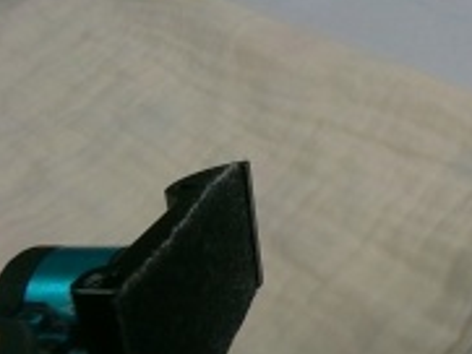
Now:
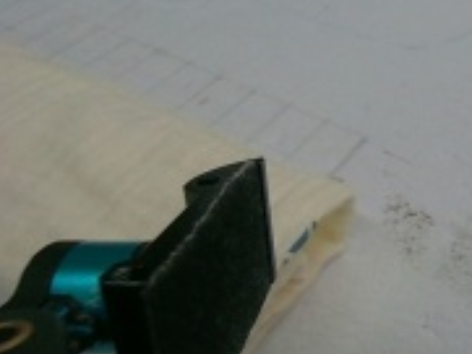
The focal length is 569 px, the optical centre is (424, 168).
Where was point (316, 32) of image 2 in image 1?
[439, 26]
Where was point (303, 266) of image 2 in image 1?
out of view
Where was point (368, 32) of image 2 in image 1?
out of view
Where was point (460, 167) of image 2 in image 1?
out of view
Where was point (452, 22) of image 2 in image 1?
out of view
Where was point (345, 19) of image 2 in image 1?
out of view
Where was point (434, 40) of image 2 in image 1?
out of view
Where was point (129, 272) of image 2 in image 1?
on the gripper
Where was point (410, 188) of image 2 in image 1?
out of view
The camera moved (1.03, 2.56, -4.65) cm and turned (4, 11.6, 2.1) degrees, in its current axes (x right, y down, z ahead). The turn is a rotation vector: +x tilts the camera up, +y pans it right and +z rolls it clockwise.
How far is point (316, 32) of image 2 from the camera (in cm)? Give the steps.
In image 1: (439, 26)
Lens distortion: small
With the camera's turn undone = (439, 26) rotated by (-4, -11.6, -2.1) degrees = (319, 67)
Parallax in y = 67 - 32 = 35 px
Pixels from centre = 67 - 168 = -101 px
Depth = (focal length × move down - pixels from centre × move ahead) / parallax = (569 × 2.56 - (-101) × (-4.65)) / 35 = (1456.64 - 469.65) / 35 = 986.99 / 35 = 28.2 cm
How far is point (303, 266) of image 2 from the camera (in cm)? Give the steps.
In image 1: out of view, so can't triangulate
Estimated depth ≈ 18.2 cm
